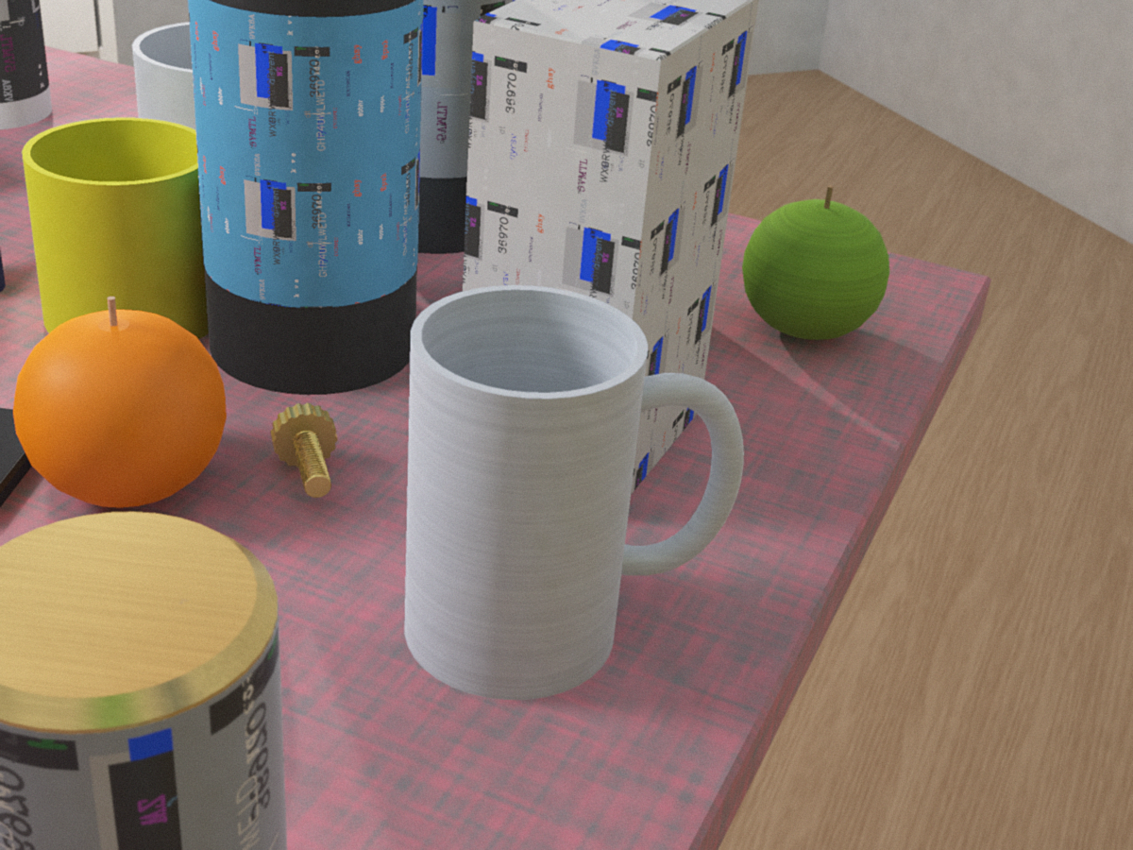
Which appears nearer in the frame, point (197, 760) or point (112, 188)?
point (197, 760)

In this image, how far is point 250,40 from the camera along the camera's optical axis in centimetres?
51.8

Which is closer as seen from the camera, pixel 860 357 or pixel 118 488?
pixel 118 488

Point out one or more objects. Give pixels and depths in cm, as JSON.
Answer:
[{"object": "bolt", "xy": [306, 444], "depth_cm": 53.0}, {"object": "mug", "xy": [117, 221], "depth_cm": 57.7}]

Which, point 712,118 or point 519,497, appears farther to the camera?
point 712,118

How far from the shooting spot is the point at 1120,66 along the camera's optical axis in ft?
10.124

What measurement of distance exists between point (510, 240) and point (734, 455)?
0.366ft

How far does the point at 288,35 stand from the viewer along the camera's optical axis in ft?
1.689

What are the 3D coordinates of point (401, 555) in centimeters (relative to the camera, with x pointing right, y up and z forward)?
(-5.7, -4.6, 50.5)

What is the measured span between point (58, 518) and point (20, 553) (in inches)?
8.85

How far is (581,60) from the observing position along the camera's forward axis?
453 millimetres

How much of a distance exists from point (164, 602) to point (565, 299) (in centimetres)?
19.4

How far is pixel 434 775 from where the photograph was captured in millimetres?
417

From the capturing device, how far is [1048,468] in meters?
2.317

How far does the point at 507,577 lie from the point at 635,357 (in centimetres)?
7.4

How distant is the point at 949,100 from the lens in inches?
141.12

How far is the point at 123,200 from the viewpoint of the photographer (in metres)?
0.573

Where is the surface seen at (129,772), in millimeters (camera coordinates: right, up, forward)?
(-80, -64, 267)
